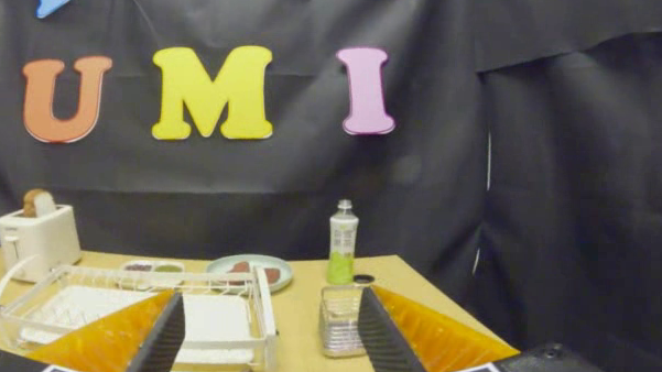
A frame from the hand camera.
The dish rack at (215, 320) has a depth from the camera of 54 cm.
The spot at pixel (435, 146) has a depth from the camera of 109 cm.
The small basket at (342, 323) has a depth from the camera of 47 cm.
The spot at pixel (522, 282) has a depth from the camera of 91 cm.
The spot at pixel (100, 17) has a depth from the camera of 80 cm.
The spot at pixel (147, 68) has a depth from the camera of 87 cm.
